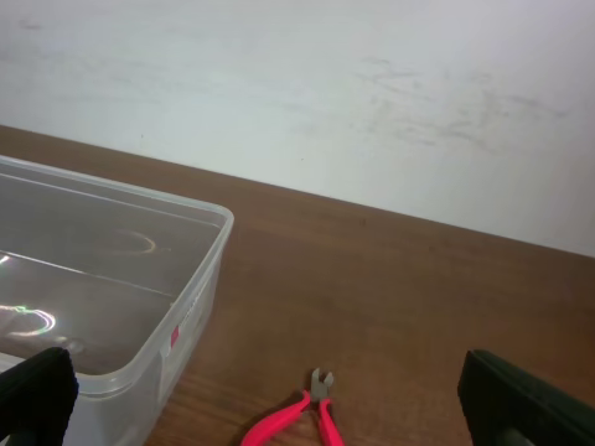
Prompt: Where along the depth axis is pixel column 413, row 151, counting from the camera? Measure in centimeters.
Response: 60.3 cm

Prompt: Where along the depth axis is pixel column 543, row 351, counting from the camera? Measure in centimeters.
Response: 40.5 cm

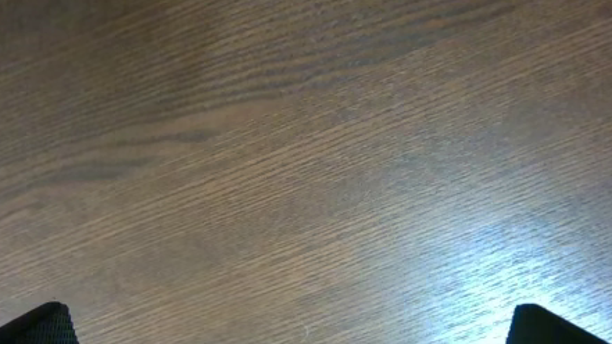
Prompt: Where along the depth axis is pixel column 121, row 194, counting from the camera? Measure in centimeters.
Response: 23.6 cm

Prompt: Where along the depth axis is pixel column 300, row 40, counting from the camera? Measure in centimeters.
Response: 22.8 cm

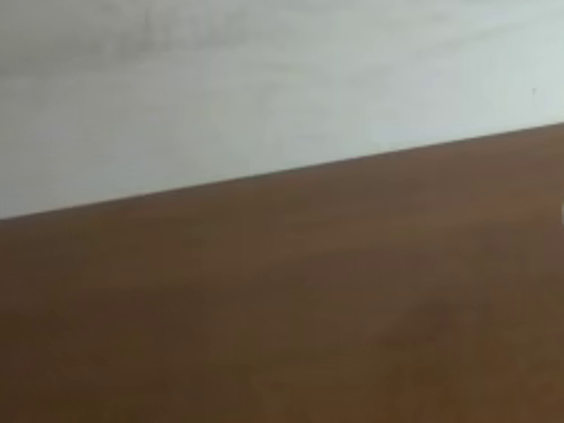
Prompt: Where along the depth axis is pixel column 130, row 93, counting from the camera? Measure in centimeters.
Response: 62.9 cm

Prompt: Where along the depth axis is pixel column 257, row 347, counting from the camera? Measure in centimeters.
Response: 42.6 cm

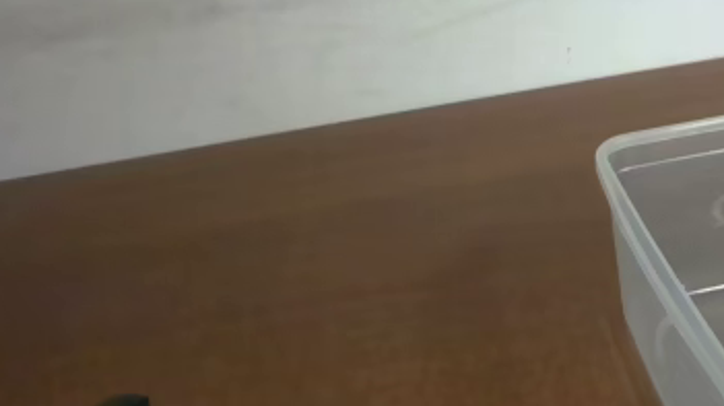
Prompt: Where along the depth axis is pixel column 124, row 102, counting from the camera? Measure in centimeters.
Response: 64.3 cm

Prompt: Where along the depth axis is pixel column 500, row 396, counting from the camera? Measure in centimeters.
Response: 31.4 cm

